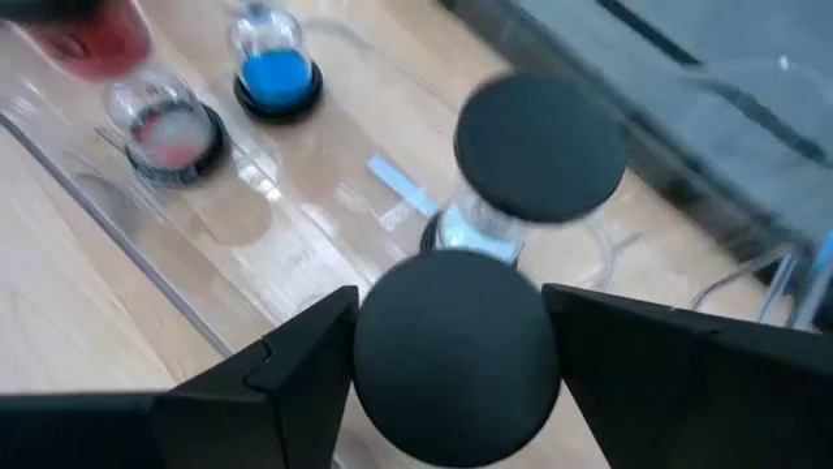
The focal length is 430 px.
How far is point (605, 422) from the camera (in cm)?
8.0
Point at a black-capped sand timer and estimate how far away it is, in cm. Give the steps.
Pixel: (457, 355)
Edge pixels: (354, 358), (559, 358)
Apparent size = 559 - 354 = 205 px
Real size ≈ 4.1 cm
Depth = focal length · real size / apparent size = 430 · 4.1 / 205 = 8.6 cm
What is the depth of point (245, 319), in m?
0.190
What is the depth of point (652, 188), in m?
0.232
